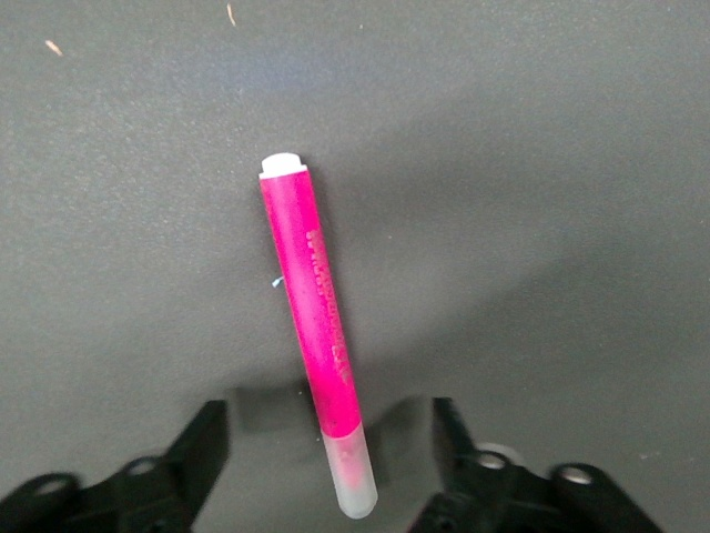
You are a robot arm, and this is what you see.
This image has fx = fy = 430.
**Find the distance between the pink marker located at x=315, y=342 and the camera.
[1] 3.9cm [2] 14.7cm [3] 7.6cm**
[2]

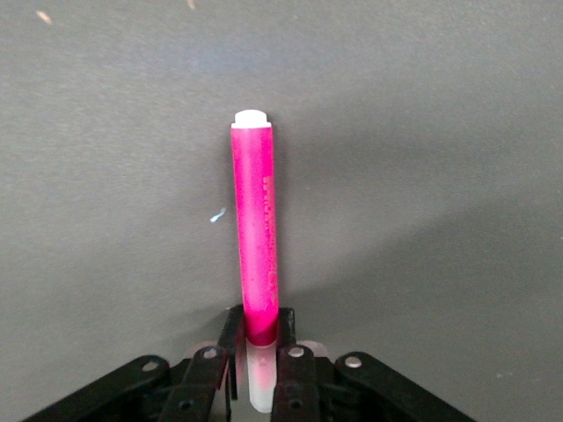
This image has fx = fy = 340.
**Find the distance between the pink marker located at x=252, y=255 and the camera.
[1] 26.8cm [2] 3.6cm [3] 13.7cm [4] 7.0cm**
[3]

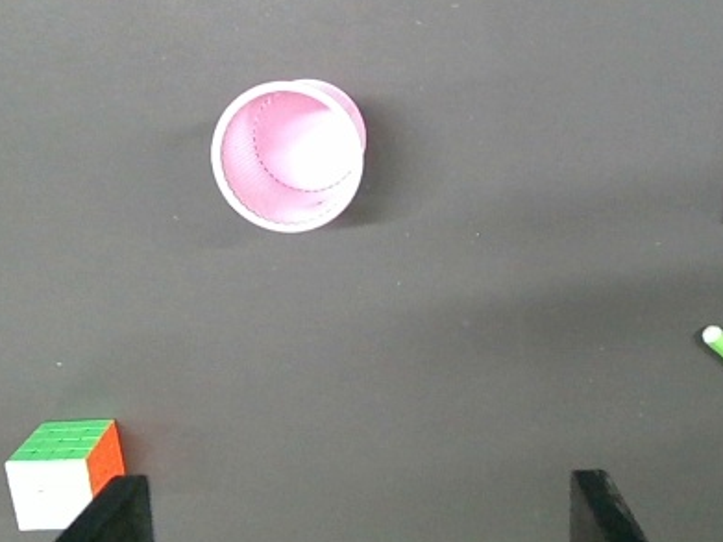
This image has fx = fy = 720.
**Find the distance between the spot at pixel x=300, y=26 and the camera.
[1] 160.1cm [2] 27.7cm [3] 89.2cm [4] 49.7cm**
[4]

